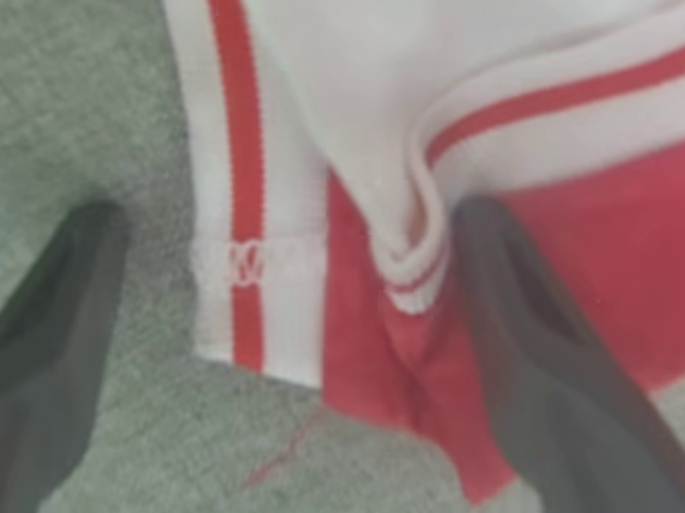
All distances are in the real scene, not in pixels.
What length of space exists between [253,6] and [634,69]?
4.4cm

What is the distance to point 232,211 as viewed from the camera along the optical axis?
95 mm

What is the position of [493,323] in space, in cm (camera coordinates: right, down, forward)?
(1.5, 0.7, 8.7)

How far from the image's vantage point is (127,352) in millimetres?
103

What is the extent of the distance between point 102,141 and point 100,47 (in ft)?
0.035

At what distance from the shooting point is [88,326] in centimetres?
8.5

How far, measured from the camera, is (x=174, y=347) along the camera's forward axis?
104mm

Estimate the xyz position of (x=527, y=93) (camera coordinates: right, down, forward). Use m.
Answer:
(0.021, -0.019, 0.095)

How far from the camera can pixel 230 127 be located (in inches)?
3.53

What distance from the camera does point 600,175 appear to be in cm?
10.2

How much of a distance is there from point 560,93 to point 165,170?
0.150 ft

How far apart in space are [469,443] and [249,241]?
0.042 meters

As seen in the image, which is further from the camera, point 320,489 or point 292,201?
point 320,489

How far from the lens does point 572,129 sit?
9.8 cm

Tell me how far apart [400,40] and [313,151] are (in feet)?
0.051

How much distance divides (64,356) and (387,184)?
0.127 feet

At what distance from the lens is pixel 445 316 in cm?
10.4

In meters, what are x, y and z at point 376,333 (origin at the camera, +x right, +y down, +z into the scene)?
(0.004, 0.009, 0.104)

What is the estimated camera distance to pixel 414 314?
0.335ft
